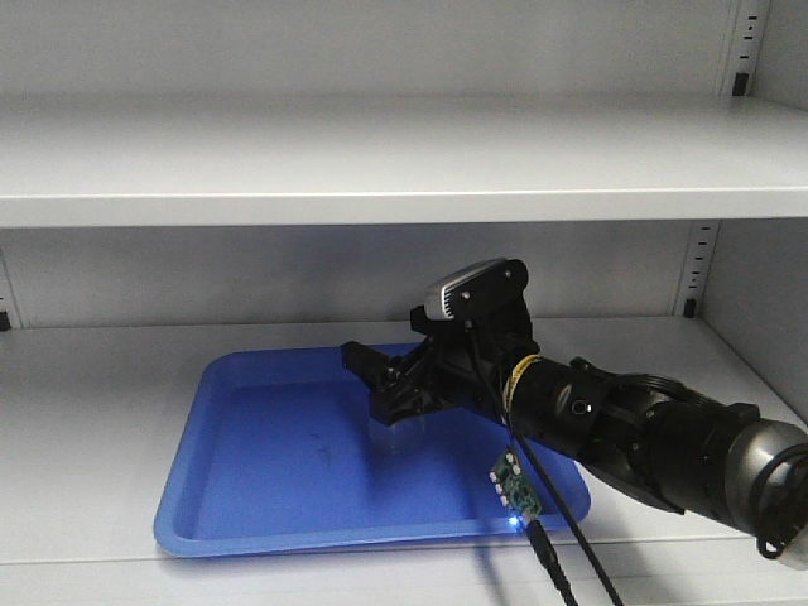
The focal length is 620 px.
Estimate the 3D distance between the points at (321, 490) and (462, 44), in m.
0.481
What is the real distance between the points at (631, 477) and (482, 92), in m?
0.480
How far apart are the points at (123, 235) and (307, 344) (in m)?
0.258
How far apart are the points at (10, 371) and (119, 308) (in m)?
0.143
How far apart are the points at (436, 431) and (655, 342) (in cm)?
32.6
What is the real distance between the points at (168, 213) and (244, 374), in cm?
32.4
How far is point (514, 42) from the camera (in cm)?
67.5
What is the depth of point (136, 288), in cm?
77.7
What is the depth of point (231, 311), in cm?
78.9
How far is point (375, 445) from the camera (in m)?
0.577
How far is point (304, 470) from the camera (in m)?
0.550
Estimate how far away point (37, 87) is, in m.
0.664
